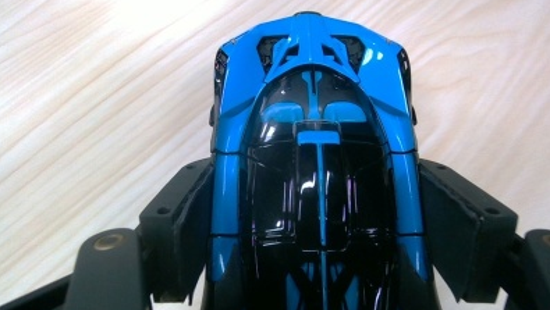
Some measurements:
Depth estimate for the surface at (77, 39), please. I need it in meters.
0.167 m
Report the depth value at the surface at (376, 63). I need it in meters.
0.091 m
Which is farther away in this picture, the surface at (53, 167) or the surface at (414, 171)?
the surface at (53, 167)
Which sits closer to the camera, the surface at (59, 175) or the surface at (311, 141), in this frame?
the surface at (311, 141)
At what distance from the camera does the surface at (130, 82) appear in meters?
0.159 m
